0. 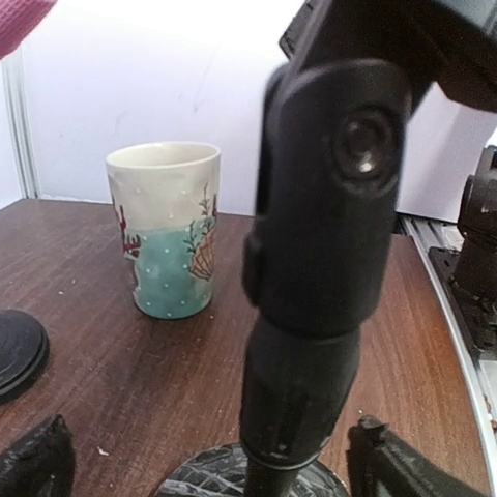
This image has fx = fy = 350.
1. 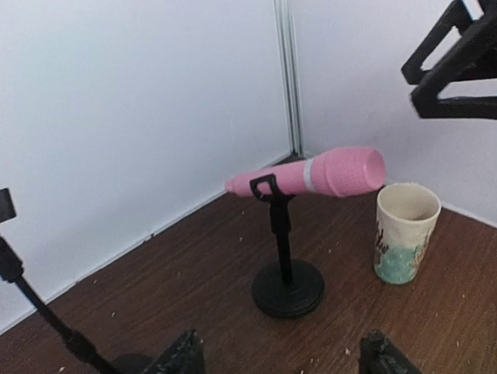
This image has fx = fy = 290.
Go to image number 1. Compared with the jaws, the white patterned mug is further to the right in the image.
